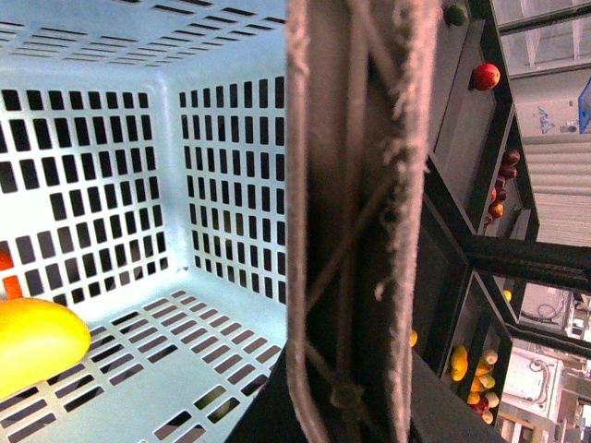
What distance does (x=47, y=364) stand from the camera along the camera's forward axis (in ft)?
0.799

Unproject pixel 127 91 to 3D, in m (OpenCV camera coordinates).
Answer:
(-0.138, -0.101, 0.303)

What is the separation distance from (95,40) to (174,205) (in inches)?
6.46

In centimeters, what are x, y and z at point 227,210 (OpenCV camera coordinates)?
(-6.1, -0.5, 32.9)

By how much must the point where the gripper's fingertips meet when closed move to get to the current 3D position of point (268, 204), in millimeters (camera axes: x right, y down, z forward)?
(-31, -31, 195)

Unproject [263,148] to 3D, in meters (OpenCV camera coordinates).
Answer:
(-0.025, -0.052, 0.283)

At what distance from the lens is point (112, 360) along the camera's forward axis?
0.275 meters

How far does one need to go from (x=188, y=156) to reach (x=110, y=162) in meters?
0.065

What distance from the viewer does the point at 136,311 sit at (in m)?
0.328

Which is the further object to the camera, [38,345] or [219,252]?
[219,252]

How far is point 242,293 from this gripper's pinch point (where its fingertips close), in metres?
0.248

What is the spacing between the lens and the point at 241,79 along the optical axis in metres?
0.272

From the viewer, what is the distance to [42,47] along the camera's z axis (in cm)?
22.3

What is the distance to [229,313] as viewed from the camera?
1.057 feet

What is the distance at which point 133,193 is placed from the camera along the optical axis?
1.072 feet

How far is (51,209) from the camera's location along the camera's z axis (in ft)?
0.914

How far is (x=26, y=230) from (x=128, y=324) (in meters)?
0.107

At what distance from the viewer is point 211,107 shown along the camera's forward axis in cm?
30.1

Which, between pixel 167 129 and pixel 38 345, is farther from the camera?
pixel 167 129

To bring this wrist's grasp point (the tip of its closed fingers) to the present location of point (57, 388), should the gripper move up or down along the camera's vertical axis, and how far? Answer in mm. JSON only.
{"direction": "down", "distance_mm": 100}

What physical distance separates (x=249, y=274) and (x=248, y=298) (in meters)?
0.022

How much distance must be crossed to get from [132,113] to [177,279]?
160 millimetres

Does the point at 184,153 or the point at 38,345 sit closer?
the point at 38,345

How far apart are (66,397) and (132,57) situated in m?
0.245
